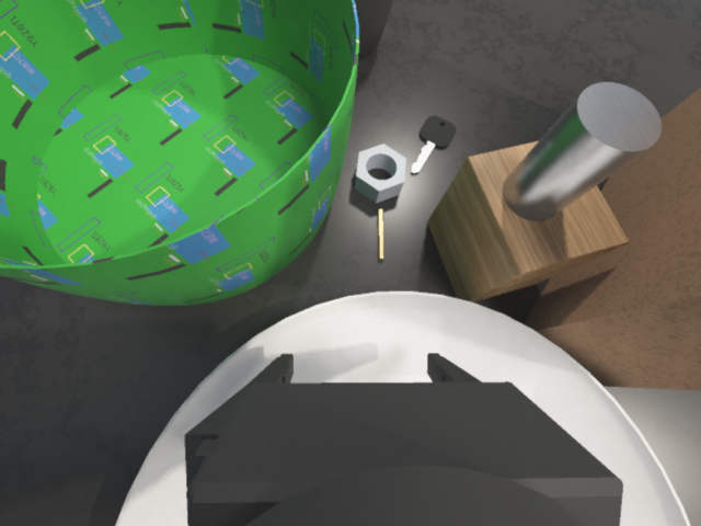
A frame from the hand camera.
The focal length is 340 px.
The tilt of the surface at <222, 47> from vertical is 10°.
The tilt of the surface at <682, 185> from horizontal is 90°.
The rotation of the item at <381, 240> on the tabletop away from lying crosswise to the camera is 89°.
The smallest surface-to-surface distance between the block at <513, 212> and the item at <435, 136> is 0.038 m.
